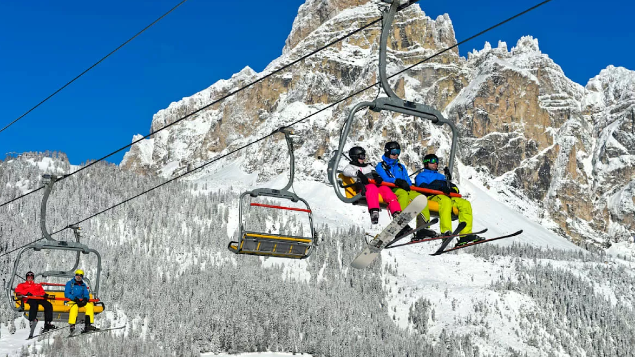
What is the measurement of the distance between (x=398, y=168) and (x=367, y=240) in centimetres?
154

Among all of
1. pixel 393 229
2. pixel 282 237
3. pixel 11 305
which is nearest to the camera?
pixel 393 229

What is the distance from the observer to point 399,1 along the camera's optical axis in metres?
12.6

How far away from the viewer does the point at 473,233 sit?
13849mm

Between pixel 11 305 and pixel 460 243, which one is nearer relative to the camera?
pixel 460 243

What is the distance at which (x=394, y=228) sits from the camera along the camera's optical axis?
13.2 m

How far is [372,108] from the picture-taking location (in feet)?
40.6

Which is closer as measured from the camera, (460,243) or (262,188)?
(460,243)

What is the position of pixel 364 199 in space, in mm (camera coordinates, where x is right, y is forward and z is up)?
(867, 14283, -387)

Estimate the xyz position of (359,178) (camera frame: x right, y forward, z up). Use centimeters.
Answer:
(78, 1443, -1)

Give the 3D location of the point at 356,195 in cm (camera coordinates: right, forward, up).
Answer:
(72, 1420, -32)

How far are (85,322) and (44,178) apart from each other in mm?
4593

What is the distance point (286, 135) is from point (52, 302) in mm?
10340

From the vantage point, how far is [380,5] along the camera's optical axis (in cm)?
1595

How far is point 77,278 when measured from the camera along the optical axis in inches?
931

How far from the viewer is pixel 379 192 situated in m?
14.3

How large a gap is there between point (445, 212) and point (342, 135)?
9.78 feet

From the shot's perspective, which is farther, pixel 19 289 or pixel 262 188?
pixel 19 289

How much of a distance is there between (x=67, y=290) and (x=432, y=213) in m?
14.0

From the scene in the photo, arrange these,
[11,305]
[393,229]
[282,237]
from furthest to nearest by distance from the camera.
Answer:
1. [11,305]
2. [282,237]
3. [393,229]

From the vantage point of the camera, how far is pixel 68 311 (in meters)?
24.1

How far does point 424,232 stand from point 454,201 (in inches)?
44.4

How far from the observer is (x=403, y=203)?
1416 cm
